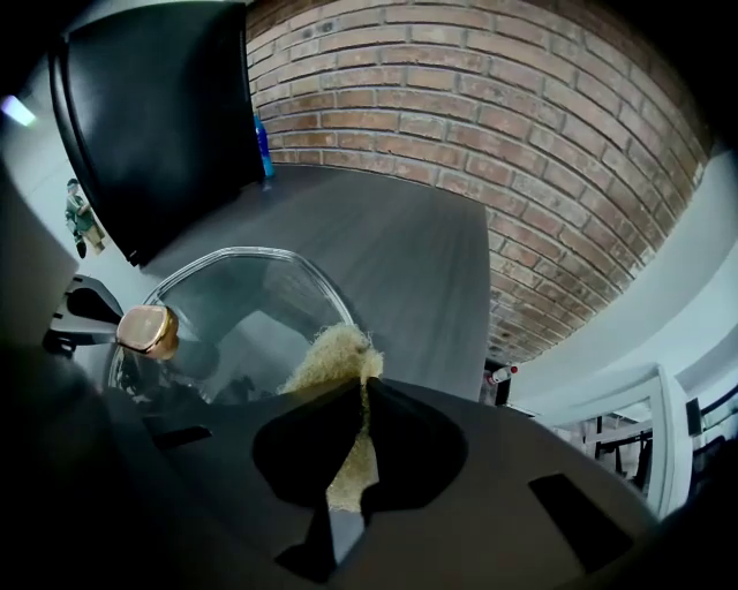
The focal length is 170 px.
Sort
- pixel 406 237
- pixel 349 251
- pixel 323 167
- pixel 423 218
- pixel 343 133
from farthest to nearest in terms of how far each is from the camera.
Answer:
pixel 323 167, pixel 343 133, pixel 423 218, pixel 406 237, pixel 349 251

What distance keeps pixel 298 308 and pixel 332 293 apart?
0.036 meters

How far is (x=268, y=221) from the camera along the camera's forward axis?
10.38 inches

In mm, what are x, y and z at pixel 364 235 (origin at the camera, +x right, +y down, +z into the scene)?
(-1, -77, 240)

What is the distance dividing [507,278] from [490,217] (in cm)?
21.6

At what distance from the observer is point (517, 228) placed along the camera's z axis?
14.36 inches

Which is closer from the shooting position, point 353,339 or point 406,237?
point 353,339

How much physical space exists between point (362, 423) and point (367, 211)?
298mm

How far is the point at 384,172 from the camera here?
1.452 ft

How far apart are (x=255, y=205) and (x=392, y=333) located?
37.3cm

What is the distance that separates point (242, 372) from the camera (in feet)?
0.382

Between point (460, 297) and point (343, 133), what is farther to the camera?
point (343, 133)

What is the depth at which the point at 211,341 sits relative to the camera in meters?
0.129

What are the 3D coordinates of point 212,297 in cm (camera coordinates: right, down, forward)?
(-17.3, 0.9, 16.0)

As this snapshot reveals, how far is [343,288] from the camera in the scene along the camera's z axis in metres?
0.177

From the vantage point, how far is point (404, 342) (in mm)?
142

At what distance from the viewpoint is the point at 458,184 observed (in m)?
0.377

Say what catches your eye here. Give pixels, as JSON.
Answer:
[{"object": "blue bottle", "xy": [262, 145]}, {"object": "knob", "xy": [148, 330]}]
